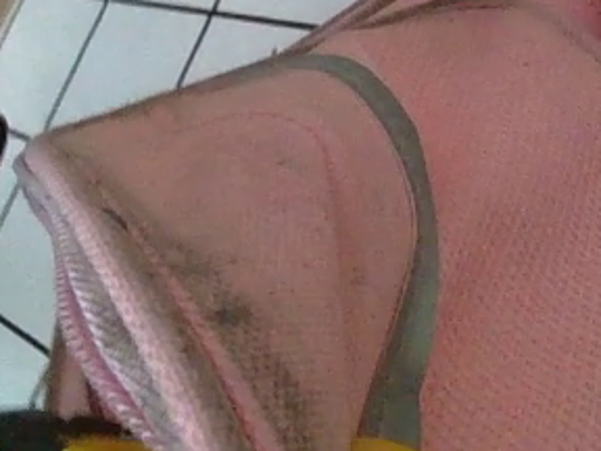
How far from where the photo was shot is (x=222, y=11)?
0.441 m

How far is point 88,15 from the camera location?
1.690 feet

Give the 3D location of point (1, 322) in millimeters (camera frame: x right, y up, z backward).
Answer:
(-168, -54, -465)

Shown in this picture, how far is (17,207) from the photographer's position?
1.615ft

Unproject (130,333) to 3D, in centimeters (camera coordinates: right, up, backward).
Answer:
(-1.2, -0.8, -6.0)

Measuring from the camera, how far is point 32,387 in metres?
0.432

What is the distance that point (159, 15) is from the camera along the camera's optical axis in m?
0.472

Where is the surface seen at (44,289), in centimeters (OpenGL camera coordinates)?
(-13.9, -3.4, -45.1)

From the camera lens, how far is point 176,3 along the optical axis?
467mm

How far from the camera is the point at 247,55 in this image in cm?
41.8

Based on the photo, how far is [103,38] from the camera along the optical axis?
0.497 m

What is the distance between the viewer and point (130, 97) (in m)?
0.463
